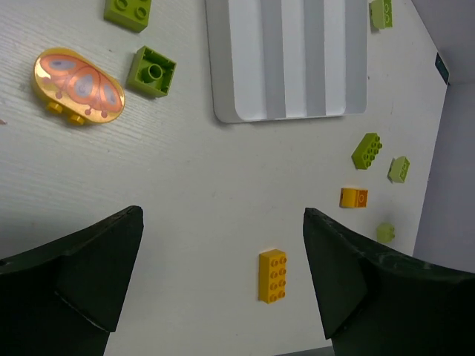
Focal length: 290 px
**If the picture were mirrored horizontally, on which side of the lime green lego located at (151, 74) would the yellow brick located at (352, 198) show up, left or right?**
left

**A robot reported the lime green lego located at (151, 74) as the less distant object compared with the yellow brick located at (352, 198). Was that report accurate?**
yes

**Under the convention that brightness falls off with distance from the lens in a depth image, which object shows up more dimly, the yellow brick located at (352, 198) or the lime green lego located at (151, 74)?**
the yellow brick

**If you pull the lime green lego located at (151, 74) toward the centre of the photo, on which side of it are you, right or left?**
right

**If the robot grabbed the orange-yellow brick located at (272, 261) when it meant to grab the yellow brick located at (352, 198), did it err to the right or left?**
left

